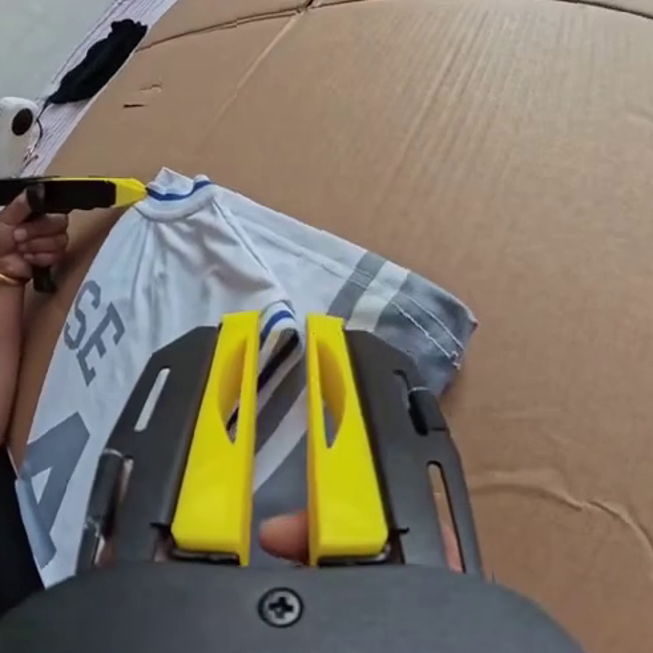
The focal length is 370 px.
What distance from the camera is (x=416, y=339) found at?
0.27 meters

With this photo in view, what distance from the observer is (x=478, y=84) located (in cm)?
34.2

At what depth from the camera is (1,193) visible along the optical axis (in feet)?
1.31

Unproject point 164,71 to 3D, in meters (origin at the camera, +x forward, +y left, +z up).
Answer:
(0.716, 0.372, 0.624)

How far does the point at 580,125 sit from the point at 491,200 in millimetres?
130

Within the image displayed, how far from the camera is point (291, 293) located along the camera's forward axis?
1.092 ft

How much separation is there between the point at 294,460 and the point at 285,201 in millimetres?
272

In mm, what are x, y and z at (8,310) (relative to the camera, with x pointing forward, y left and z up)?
(512, 571, 29)

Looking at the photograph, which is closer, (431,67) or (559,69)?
(559,69)

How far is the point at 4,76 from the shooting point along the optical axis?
1.09m

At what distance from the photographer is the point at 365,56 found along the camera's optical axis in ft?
1.41

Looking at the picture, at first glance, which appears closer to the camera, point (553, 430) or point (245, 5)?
point (553, 430)

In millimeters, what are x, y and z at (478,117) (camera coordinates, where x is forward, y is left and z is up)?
(330, -160, 208)

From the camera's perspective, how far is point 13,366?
550 mm

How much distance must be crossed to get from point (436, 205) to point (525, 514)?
258 mm

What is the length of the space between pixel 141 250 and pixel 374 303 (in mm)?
317

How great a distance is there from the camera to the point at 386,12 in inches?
17.60

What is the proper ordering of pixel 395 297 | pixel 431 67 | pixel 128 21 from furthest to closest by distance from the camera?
pixel 128 21, pixel 431 67, pixel 395 297

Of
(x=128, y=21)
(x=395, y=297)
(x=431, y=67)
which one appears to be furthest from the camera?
(x=128, y=21)

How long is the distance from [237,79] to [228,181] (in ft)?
0.83

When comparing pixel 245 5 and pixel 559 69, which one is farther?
pixel 245 5

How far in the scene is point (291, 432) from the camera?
0.952ft

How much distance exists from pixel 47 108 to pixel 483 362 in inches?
75.93
